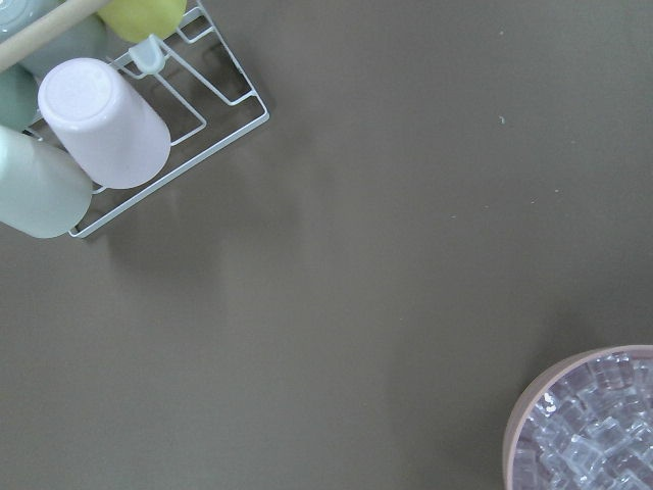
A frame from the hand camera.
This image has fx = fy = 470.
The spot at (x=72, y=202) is 4 inches above the table.
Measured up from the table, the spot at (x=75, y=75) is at 6 inches.
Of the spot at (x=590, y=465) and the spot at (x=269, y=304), the spot at (x=269, y=304) is lower.
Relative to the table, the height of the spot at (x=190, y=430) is 0 inches.
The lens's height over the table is 18 inches.
